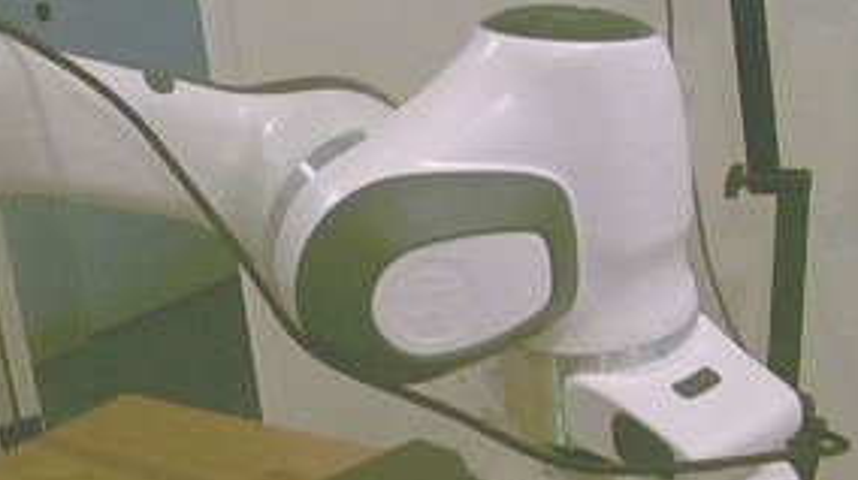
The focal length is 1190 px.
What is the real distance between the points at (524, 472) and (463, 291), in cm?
18.0
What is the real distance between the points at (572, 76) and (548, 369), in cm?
12.4
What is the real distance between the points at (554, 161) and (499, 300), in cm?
5.6
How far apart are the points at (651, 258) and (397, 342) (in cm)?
11.0
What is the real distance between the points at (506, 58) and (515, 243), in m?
0.069
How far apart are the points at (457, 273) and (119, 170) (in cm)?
16.2
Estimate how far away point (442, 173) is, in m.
0.430
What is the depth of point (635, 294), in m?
0.470
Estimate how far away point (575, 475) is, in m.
0.542
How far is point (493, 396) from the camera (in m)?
0.578
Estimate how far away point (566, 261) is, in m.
0.442
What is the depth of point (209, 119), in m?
0.519
